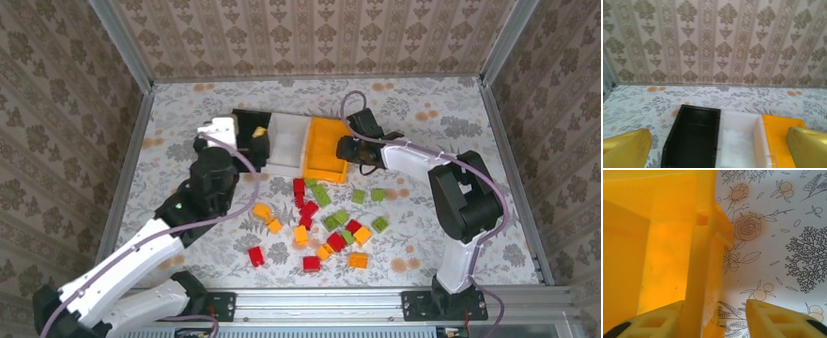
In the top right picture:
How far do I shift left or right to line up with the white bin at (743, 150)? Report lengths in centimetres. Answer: right by 7.5
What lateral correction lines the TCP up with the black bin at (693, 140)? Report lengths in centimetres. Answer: left by 6.8
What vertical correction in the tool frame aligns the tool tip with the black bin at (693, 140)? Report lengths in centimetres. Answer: down by 24.7
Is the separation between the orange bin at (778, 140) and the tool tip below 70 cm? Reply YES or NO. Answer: YES
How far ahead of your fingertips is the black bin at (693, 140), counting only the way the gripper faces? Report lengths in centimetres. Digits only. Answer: 21.5
